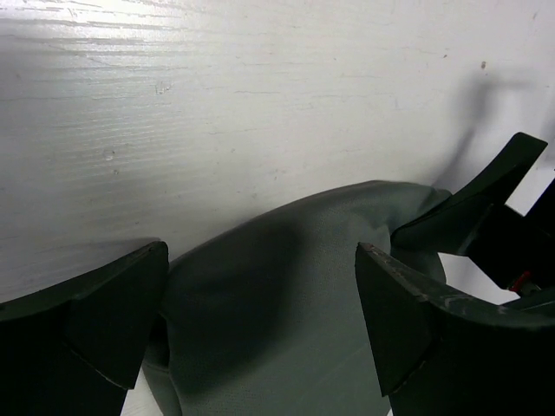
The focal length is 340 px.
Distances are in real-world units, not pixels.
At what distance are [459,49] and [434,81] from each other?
0.030 metres

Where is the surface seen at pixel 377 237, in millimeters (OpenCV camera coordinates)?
(69, 17, 221)

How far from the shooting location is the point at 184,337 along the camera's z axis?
0.146m

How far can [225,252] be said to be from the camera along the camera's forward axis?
159 mm

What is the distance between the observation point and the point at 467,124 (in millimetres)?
265

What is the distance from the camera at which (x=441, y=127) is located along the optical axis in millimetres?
246

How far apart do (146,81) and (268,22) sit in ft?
0.190

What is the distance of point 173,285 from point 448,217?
201mm

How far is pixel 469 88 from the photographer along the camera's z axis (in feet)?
0.816

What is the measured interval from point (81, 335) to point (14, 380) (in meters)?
0.021

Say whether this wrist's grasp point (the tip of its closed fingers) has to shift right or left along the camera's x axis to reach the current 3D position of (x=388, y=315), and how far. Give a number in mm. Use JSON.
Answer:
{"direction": "right", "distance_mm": 42}

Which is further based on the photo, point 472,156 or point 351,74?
point 472,156

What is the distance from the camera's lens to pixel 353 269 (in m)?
0.202

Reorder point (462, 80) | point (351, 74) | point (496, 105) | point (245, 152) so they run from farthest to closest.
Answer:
point (496, 105), point (462, 80), point (351, 74), point (245, 152)

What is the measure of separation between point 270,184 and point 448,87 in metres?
0.155

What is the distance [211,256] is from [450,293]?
10.0 cm

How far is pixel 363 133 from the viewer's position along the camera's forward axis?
0.656 feet

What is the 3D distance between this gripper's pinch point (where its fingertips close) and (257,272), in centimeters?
2.0

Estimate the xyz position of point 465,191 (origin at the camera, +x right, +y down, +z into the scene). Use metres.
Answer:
(0.143, -0.015, 0.248)

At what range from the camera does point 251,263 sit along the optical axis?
163 millimetres

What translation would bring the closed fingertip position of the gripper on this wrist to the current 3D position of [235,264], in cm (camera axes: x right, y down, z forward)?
(-1.1, 0.8, 1.0)

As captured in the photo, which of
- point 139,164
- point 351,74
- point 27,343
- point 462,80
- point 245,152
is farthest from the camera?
point 462,80

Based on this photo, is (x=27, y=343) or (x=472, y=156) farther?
(x=472, y=156)

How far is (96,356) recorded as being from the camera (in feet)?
0.306

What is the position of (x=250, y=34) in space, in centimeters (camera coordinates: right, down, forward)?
(-0.9, -7.3, 13.9)

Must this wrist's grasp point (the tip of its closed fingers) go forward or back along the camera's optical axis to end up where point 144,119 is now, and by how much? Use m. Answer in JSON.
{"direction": "back", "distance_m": 0.022}

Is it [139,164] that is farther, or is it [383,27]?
[383,27]
